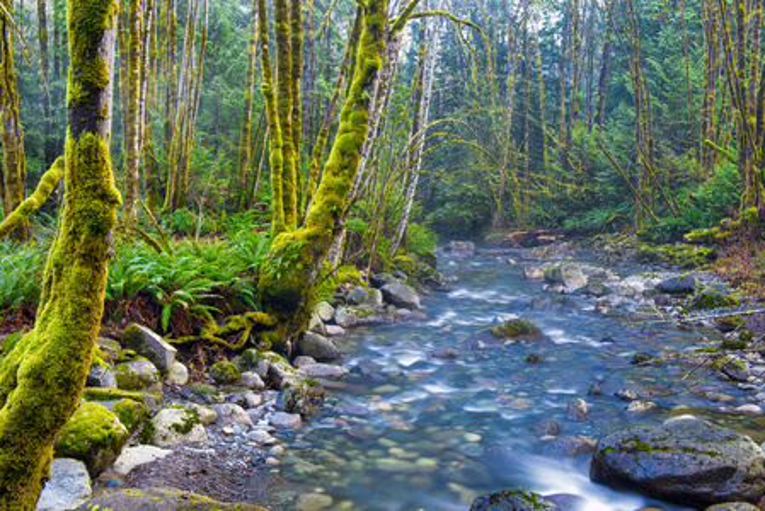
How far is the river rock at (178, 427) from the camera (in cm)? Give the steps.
Edges: (152, 427), (204, 427)
Real size ≈ 34.6 cm
Size in the image = 204 - 152 = 52 px
Focal length ≈ 500 px
Depth = focal length · real size / size in the image = 500 · 34.6 / 52 = 332.7 cm
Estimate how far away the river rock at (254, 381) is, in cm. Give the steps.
Edges: (241, 382), (264, 382)
Real size ≈ 20.9 cm
Size in the image = 264 - 241 = 23 px
Depth = focal length · real size / size in the image = 500 · 20.9 / 23 = 454.3 cm
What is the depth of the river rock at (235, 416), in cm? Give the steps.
Edges: (212, 406), (253, 425)
Real size ≈ 33.6 cm
Size in the image = √((253 - 212)² + (425 - 406)²) = 45 px
Depth = focal length · real size / size in the image = 500 · 33.6 / 45 = 373.3 cm
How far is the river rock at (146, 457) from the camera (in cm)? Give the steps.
Edges: (116, 473), (170, 449)
Real size ≈ 34.6 cm
Size in the image = √((170 - 116)² + (473 - 449)²) = 59 px
Depth = focal length · real size / size in the image = 500 · 34.6 / 59 = 293.2 cm
